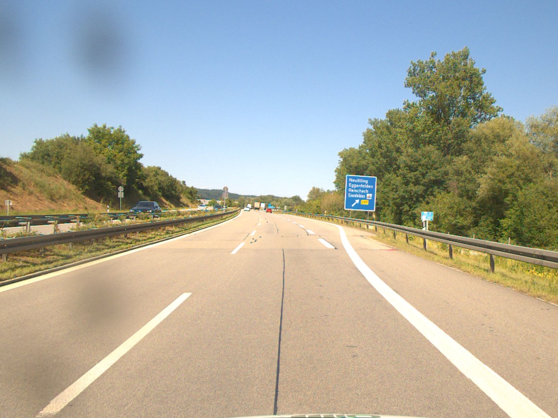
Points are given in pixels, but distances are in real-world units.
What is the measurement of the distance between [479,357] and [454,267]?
372 inches

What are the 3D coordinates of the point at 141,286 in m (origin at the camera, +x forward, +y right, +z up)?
(11.28, -2.72, -1.47)

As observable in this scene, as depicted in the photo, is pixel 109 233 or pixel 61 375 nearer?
pixel 61 375

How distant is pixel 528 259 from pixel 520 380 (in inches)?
290

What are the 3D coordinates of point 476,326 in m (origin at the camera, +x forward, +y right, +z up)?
(7.25, 2.58, -1.47)

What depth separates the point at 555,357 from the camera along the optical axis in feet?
18.8

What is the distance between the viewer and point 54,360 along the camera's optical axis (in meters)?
5.97

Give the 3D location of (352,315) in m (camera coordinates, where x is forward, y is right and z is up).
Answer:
(8.13, 1.06, -1.48)

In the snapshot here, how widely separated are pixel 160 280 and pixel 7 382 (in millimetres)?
7087

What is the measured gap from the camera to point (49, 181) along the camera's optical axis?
74354 mm

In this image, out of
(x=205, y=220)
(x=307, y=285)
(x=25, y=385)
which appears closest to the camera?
(x=25, y=385)

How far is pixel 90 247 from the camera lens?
18341mm

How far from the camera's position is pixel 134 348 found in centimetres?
636

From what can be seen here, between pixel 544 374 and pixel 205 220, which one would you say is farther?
pixel 205 220

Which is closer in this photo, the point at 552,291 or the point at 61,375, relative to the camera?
the point at 61,375

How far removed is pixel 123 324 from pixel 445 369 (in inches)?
171

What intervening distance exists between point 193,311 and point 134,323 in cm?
105

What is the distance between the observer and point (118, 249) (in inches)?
769

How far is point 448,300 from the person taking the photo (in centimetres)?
936

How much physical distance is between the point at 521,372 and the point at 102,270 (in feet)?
36.8

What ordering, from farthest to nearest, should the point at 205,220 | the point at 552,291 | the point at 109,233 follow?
the point at 205,220 > the point at 109,233 > the point at 552,291

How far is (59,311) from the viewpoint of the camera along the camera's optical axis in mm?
8695

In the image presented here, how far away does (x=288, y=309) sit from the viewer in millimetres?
8636
